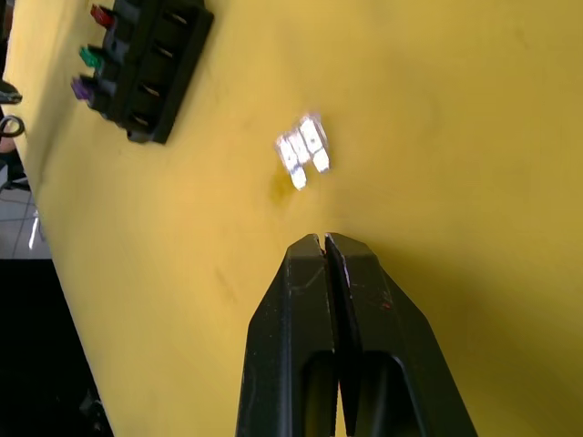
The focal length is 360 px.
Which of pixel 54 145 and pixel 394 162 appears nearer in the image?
pixel 394 162

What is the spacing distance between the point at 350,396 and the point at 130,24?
16.4 centimetres

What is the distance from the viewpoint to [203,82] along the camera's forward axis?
6.39 inches

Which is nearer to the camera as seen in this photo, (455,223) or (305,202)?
(455,223)

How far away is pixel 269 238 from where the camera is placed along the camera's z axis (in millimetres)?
125

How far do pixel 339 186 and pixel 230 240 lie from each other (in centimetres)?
5.4

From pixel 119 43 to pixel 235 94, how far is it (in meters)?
0.06

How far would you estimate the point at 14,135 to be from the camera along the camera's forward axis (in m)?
0.41

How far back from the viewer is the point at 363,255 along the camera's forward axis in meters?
0.08

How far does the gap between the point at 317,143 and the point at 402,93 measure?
30 mm

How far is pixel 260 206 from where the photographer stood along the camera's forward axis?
12.9 centimetres

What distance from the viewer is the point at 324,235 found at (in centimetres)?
10.9

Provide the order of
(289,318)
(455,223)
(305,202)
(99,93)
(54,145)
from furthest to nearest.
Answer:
(54,145) → (99,93) → (305,202) → (455,223) → (289,318)

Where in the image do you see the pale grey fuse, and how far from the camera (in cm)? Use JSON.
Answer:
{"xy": [304, 150], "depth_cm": 11.7}

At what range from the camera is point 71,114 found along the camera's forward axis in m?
0.29

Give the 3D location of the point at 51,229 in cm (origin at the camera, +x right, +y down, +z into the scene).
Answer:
(-20.6, 1.1, 30.5)

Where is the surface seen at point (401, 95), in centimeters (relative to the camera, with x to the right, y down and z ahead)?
(2.9, -3.3, 9.5)

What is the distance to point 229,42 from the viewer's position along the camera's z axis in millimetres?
151
